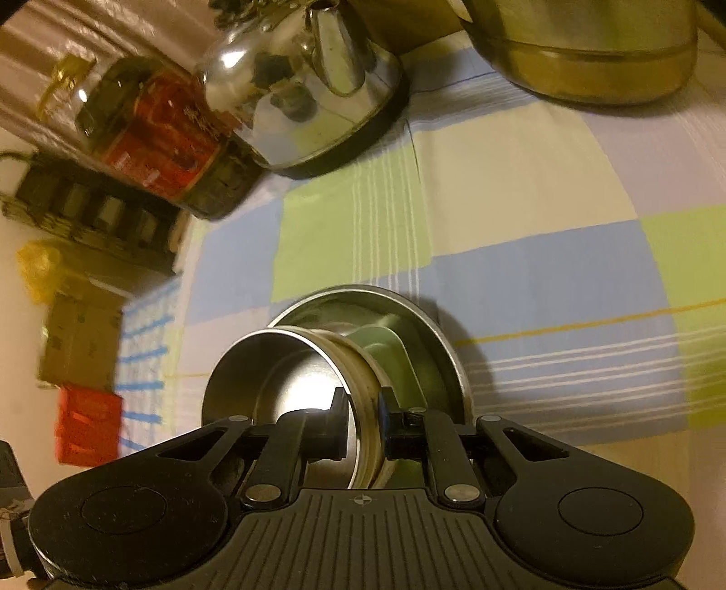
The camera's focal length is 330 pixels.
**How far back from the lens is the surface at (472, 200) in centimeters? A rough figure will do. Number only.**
26

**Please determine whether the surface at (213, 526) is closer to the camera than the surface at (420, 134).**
yes

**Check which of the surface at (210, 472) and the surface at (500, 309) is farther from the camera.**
surface at (500, 309)

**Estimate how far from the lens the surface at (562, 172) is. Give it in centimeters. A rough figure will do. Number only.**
22

